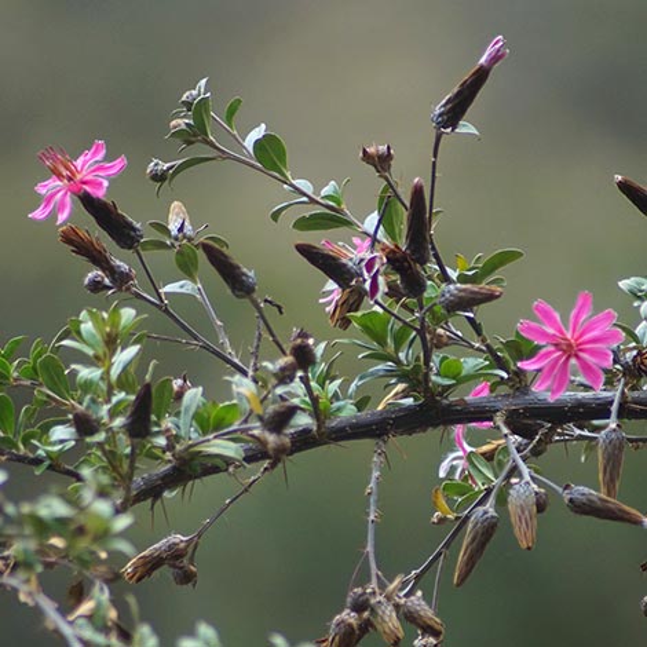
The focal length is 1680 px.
Determine the physical width of the magenta flower at x=570, y=344. (Unit: inches) Number only.
1.2
How long is the green leaf at x=321, y=222 from one end to the other? (Unit: inches) Number only.
0.7
Give the depth of the green leaf at x=321, y=222 relative to the camera. (Unit: inches) Number only.
21.3
Can you estimate how long the brown seed capsule at x=417, y=226 is? (Unit: inches) Number only.
1.0
i need the depth for the magenta flower at x=570, y=344
(Unit: inches) Number only.
18.8
